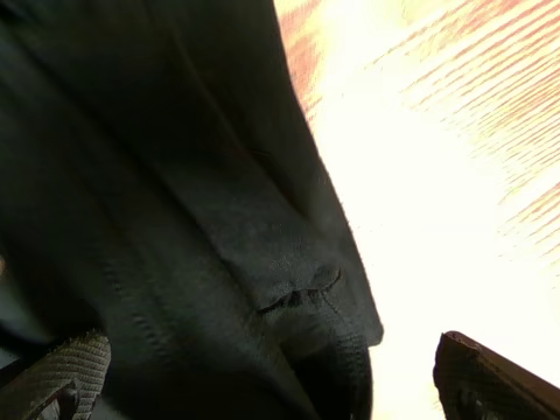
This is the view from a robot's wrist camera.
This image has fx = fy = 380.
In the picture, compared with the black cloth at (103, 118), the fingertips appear lower.
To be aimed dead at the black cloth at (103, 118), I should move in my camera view up.
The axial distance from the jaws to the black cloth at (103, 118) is 6 cm.
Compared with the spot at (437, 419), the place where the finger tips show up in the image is higher.
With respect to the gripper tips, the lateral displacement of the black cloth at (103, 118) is 6 cm left.
